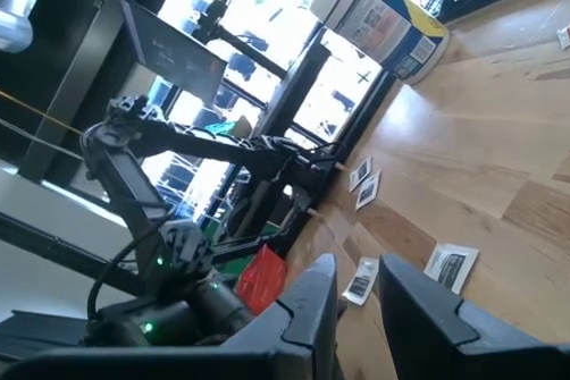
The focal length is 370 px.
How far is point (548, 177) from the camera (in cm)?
27.3
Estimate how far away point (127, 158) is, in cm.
45.7
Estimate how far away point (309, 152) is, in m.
0.76
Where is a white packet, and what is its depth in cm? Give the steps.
Location: (357, 294)
Opposite edges: (352, 302), (373, 259)
Apparent size = √((373 - 352)² + (302 - 259)²) = 48 px
Actual size ≈ 5.7 cm
Distance from the camera = focal length · actual size / apparent size = 370 · 5.7 / 48 = 43.9 cm
